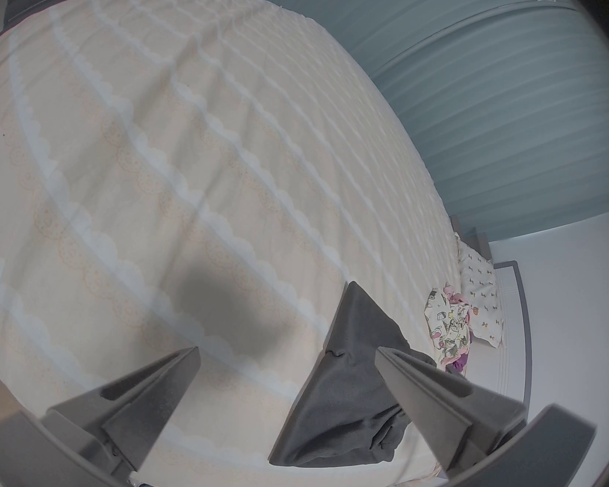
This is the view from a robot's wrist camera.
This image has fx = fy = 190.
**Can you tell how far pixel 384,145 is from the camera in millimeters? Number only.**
522

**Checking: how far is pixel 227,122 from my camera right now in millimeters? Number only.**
177

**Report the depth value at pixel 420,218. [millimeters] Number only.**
574

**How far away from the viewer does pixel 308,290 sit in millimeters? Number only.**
197

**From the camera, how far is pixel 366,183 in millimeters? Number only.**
353

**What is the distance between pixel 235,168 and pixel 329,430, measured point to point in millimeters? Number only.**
295

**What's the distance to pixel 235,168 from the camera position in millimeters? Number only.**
172

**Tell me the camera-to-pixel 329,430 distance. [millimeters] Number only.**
155

